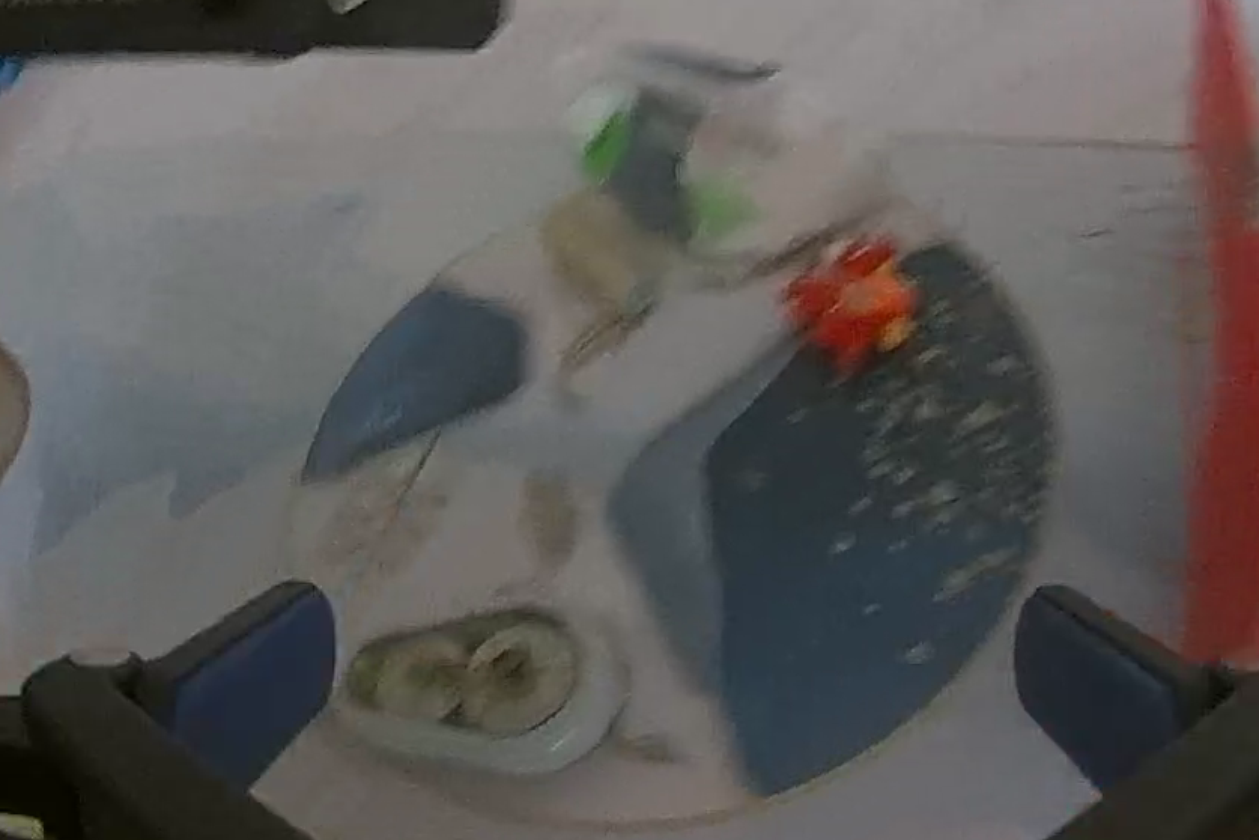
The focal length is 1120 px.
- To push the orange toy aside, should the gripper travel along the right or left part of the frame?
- right
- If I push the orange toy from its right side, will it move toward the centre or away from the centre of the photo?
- toward the centre
